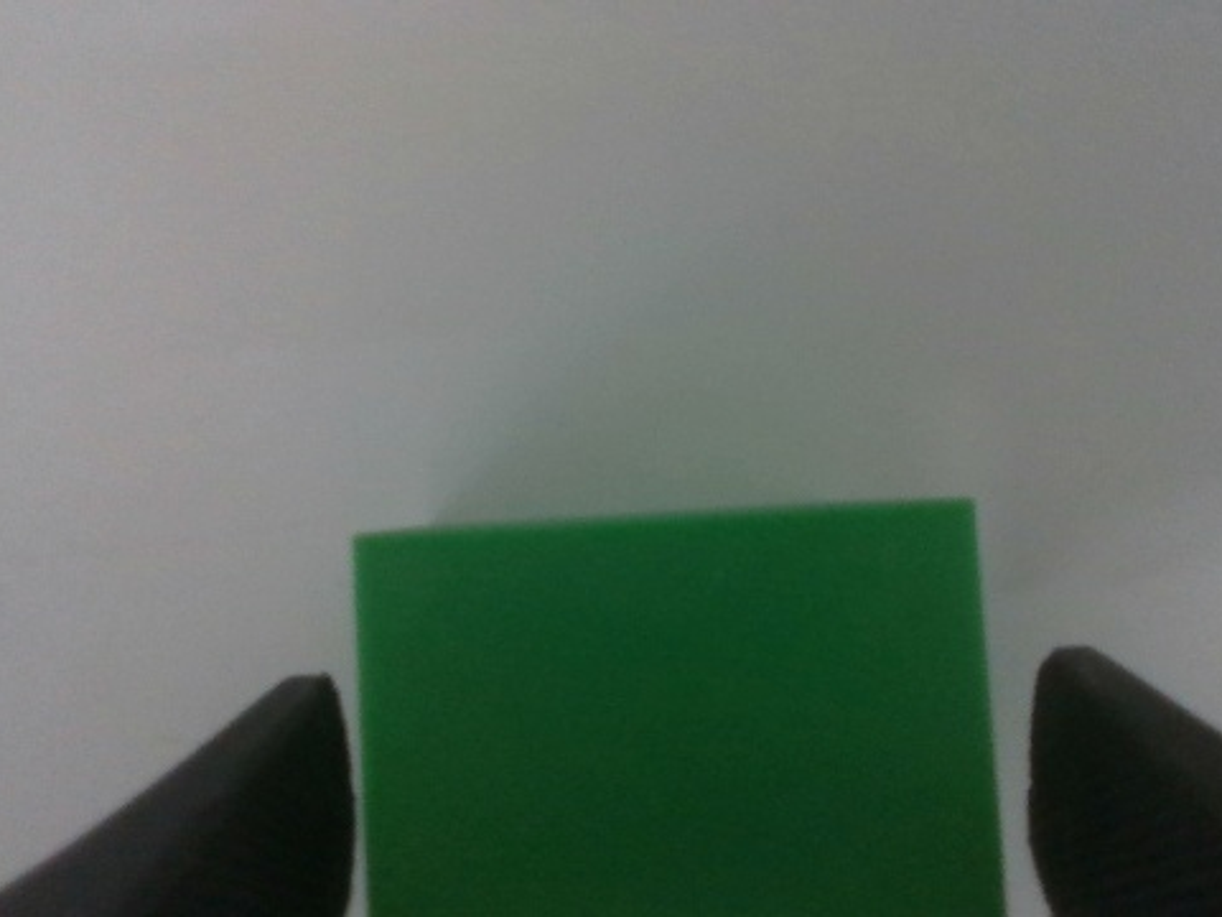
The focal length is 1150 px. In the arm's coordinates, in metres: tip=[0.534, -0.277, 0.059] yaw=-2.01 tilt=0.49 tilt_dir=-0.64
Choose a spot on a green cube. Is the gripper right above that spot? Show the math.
Green cube: at (668, 701)
Where the gripper would land: (715, 741)
Error right in the picture ~ -0.006 m
Error up in the picture ~ 0.006 m
Picture right, in the arm's axes = (cos(yaw), sin(yaw)) = (cos(-2.01), sin(-2.01)) = (-0.425, -0.905)
Picture up, in the arm's axes = (-sin(yaw), cos(yaw)) = (0.905, -0.425)
Move = error right * picture right + error up * picture up = -0.006 * (-0.425, -0.905) + 0.006 * (0.905, -0.425) = (0.008, 0.003) m
Target = tip + move = (0.534, -0.277) + (0.008, 0.003) = (0.542, -0.274) m
Distance to move = sqrt(0.008**2 + 0.003**2) = 0.009 m
Lined up (within 0.02 m)? 0.009 < 0.02, so yes
